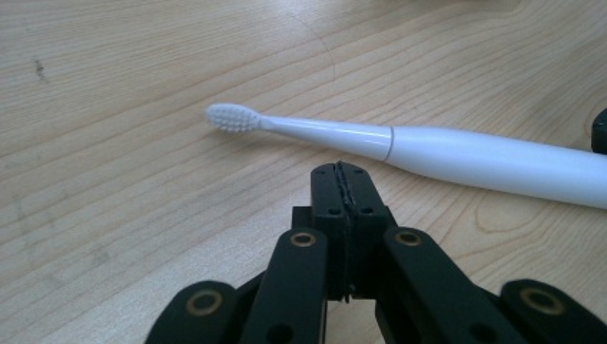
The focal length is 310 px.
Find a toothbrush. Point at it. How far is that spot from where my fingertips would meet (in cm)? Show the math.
Where the fingertips would meet: pixel (330, 192), depth ≈ 11.4 cm
Toothbrush: pixel (400, 146), depth ≈ 13.8 cm
Forward = object depth - fingertip depth = 13.8 - 11.4 = 2.4 cm
Right of the fingertips ≈ 3.3 cm
Down from the fingertips ≈ -1.9 cm
Distance = sqrt(forward^2 + right^2 + down^2) = sqrt(2.4^2 + 3.3^2 + (-1.9)^2) = 4.5 cm
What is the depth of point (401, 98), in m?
0.170
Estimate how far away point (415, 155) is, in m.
0.138
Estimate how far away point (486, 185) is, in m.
0.142
